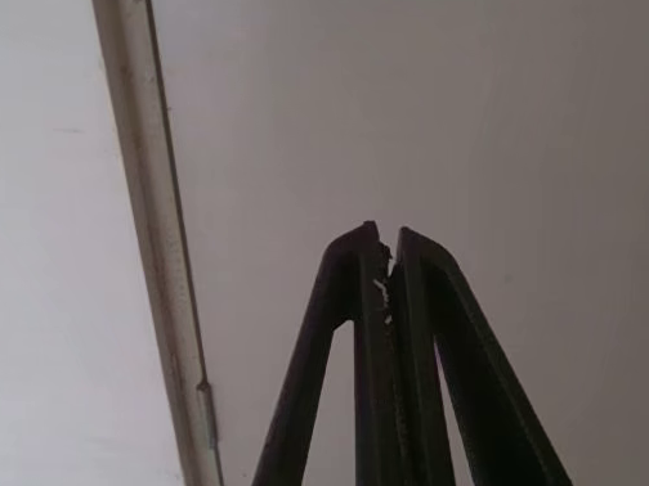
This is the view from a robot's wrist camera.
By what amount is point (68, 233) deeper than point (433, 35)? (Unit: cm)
11.2
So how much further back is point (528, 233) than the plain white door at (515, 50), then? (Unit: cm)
9.8
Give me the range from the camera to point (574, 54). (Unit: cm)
63.3
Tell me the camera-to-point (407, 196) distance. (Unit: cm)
72.3
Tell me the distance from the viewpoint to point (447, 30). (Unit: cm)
63.2
